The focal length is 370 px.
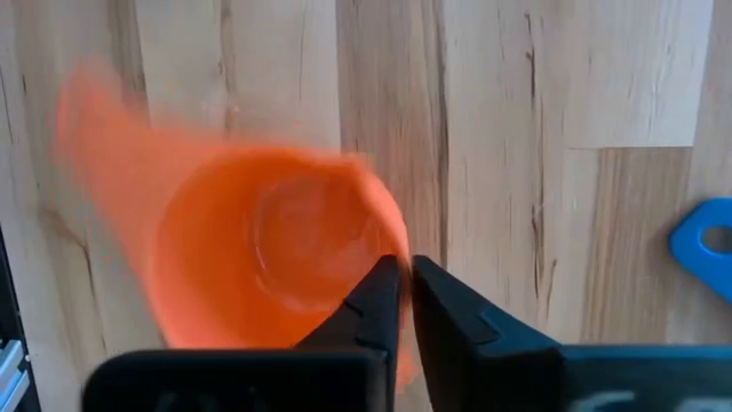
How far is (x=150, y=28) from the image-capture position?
0.526 feet

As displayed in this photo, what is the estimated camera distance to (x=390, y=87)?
0.491ft

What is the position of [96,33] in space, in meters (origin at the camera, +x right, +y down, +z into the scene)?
(-0.124, -0.078, 0.165)

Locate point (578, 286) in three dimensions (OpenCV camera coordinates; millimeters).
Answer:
(85, 33, 153)

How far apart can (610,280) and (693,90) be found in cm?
7.7

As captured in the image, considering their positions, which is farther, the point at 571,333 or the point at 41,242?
the point at 41,242

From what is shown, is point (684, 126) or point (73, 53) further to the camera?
point (73, 53)

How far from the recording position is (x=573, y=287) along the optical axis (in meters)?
0.153

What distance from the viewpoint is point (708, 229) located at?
0.445 ft

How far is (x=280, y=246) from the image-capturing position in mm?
152

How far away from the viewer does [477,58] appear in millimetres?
143

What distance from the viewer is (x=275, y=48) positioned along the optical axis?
15.4 cm

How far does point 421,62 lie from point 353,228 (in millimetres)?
71

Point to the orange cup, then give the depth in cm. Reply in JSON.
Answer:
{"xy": [263, 258], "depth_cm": 15.4}

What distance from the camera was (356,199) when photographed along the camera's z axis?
5.69 inches

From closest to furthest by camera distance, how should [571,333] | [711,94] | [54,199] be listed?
1. [711,94]
2. [571,333]
3. [54,199]

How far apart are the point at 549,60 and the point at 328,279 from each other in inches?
4.71

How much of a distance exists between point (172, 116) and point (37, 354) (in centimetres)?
16.3
